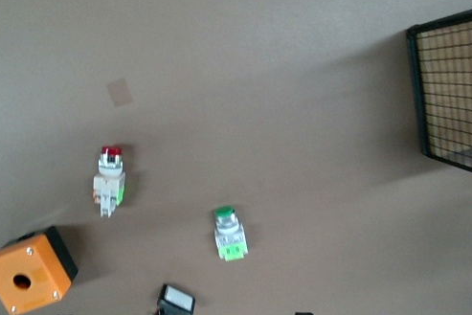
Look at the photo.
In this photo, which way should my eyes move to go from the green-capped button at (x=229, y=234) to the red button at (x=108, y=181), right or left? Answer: left
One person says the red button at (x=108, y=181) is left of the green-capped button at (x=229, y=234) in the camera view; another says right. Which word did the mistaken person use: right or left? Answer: right
